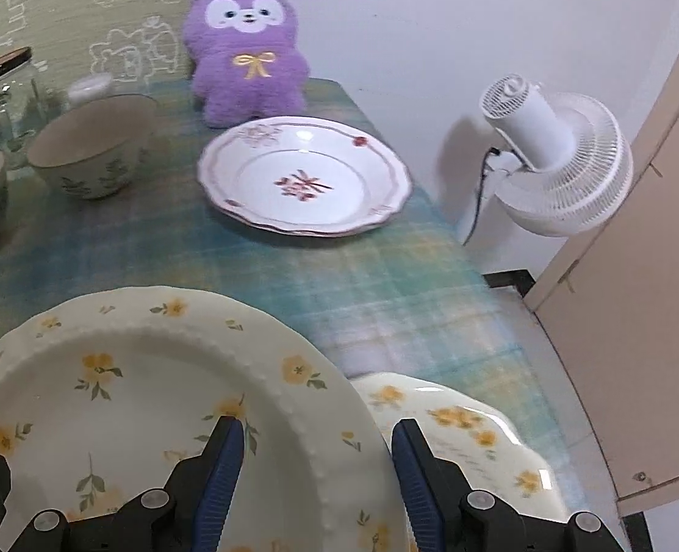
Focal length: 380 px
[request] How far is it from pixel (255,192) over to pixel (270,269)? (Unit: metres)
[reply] 0.085 meters.
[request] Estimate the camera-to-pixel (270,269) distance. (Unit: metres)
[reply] 0.268 meters.
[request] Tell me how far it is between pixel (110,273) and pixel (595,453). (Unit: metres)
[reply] 1.398 meters.
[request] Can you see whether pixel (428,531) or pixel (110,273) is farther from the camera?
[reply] Pixel (110,273).
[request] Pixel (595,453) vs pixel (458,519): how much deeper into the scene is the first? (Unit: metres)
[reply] 0.893 meters.
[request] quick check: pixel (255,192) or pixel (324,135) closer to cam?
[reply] Pixel (255,192).
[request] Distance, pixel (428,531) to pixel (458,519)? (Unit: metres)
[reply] 0.008 meters.
